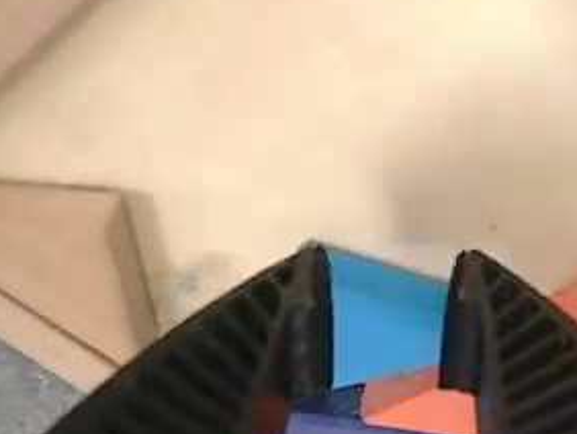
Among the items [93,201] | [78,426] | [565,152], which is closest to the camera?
[78,426]

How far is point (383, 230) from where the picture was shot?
136 millimetres

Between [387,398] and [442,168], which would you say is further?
[387,398]

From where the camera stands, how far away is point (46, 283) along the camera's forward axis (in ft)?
0.495

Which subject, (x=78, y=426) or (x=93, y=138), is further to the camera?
(x=93, y=138)

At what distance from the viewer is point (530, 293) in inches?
4.58

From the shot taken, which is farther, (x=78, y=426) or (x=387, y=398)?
(x=387, y=398)

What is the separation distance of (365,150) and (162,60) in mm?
29

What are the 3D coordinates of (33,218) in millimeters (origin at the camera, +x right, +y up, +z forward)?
(-37, 0, 142)

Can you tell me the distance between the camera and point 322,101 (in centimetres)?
12.1

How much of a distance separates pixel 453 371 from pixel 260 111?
4.2 centimetres

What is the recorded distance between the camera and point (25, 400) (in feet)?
0.610

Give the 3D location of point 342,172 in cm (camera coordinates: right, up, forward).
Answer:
(0.8, 0.6, 13.0)

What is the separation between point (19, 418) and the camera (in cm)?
19.1

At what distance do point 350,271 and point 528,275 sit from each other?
2.7cm

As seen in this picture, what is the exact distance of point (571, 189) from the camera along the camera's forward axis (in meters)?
0.123

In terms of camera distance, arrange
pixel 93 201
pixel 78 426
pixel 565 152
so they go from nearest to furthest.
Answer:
pixel 78 426 → pixel 565 152 → pixel 93 201

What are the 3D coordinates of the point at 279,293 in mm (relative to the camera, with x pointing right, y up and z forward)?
(-1, -10, 119)

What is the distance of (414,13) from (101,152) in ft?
0.170

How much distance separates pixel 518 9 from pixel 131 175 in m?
0.062

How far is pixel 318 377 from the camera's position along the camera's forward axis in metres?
0.126

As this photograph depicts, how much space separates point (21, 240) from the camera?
145 millimetres
